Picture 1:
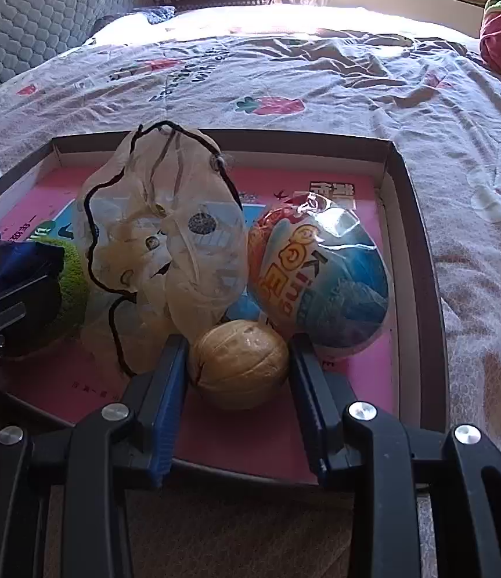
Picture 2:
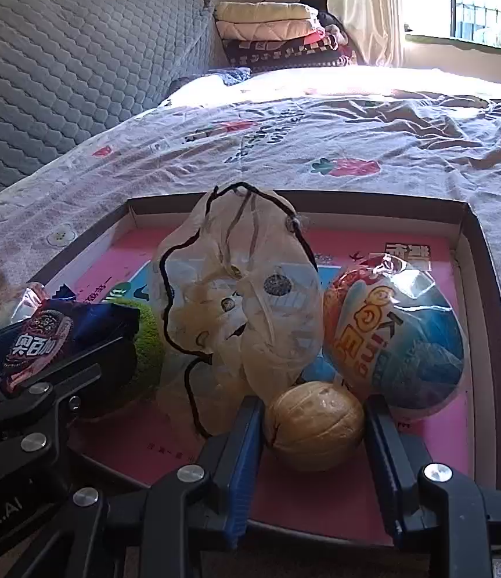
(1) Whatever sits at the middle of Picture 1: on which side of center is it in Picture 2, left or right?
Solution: right
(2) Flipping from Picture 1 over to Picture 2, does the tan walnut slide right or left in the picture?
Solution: right
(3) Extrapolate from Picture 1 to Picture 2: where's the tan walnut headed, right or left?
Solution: right
